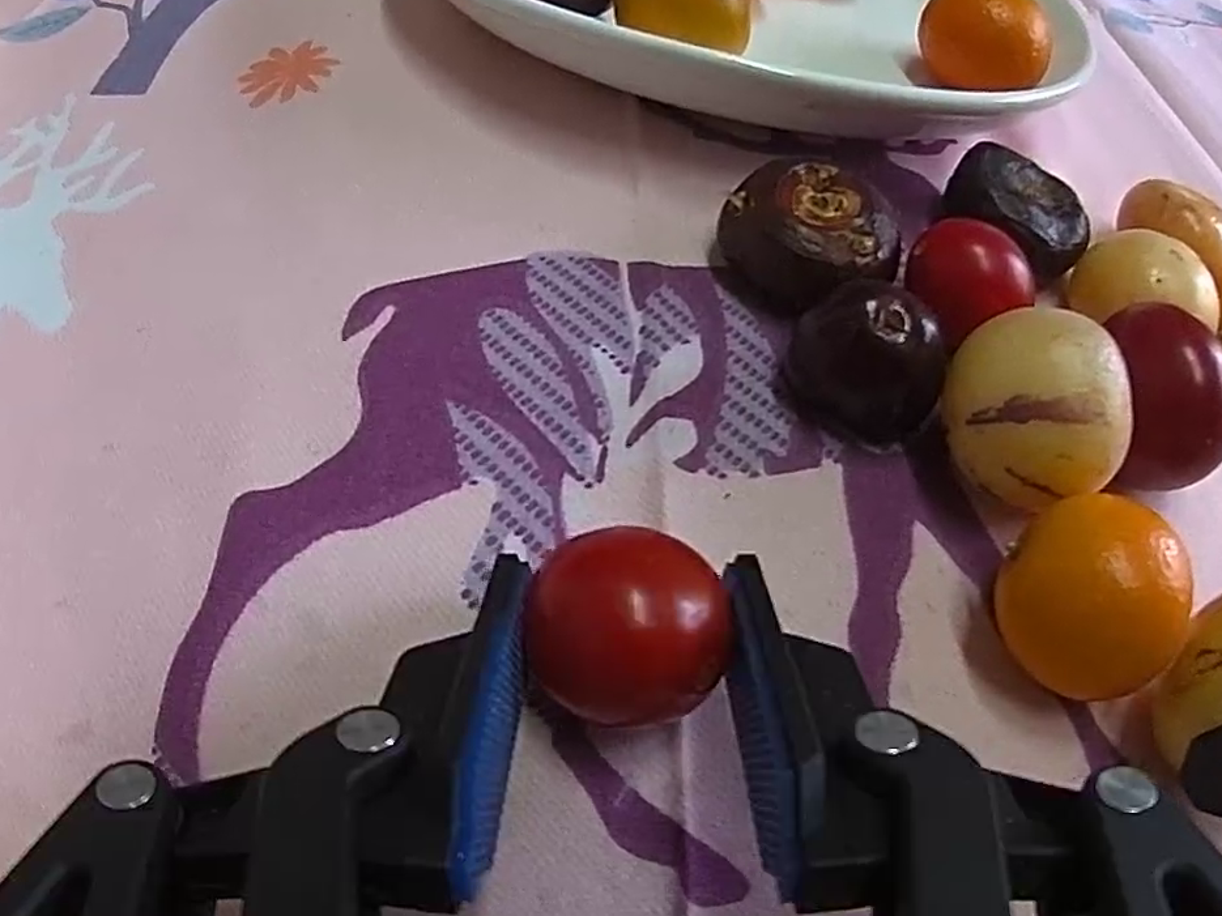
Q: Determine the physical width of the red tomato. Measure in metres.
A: 0.028 metres
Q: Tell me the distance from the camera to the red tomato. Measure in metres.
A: 0.101 metres
